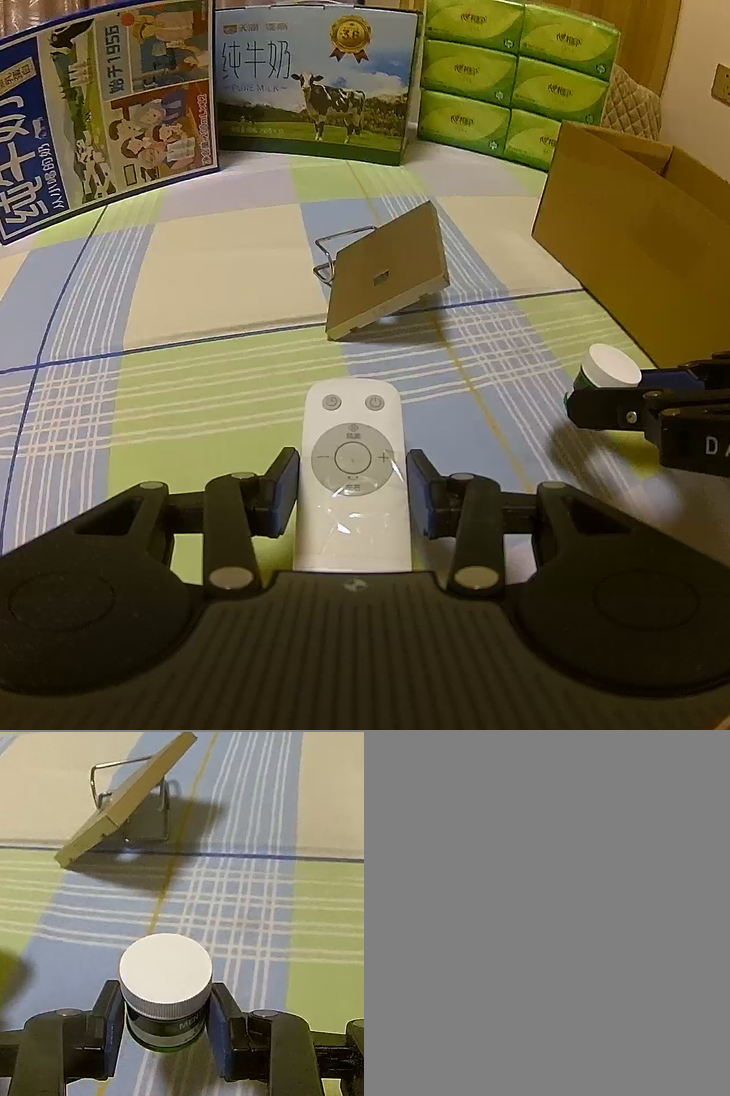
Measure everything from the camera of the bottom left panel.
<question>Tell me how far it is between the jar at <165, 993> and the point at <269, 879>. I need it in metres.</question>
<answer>0.154 metres</answer>
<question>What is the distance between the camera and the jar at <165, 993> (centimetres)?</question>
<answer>12.3 centimetres</answer>
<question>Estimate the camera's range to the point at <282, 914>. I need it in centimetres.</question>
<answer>24.3 centimetres</answer>
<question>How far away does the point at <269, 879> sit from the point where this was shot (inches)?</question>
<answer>10.3 inches</answer>
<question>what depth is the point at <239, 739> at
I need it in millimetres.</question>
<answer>365 millimetres</answer>
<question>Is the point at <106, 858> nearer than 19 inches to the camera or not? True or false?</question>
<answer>True</answer>
